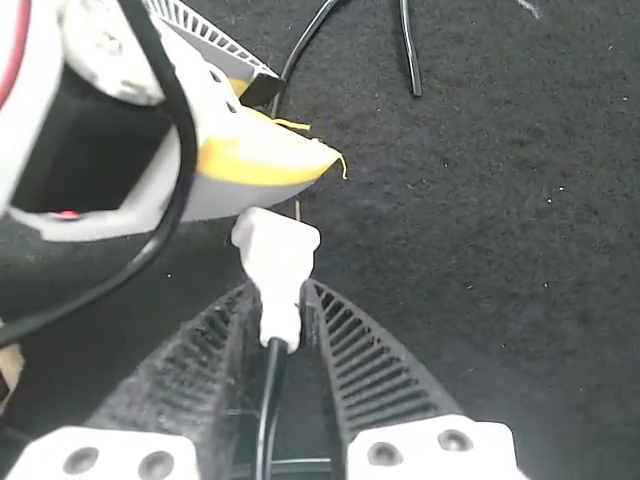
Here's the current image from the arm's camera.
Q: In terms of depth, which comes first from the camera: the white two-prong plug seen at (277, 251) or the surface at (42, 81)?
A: The surface at (42, 81) sits closer.
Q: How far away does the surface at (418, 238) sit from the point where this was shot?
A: Roughly 21.1 cm from the viewpoint.
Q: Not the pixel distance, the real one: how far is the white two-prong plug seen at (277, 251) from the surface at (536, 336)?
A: About 13.4 cm.
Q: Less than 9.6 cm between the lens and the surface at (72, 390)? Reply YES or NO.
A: NO
